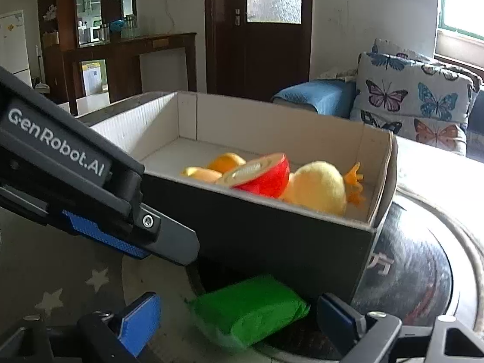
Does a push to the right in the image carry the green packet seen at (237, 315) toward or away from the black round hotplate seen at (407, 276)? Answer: Toward
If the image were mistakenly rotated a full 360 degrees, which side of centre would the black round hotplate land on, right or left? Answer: Right
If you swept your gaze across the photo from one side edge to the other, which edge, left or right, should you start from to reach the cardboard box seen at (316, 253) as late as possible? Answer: Left
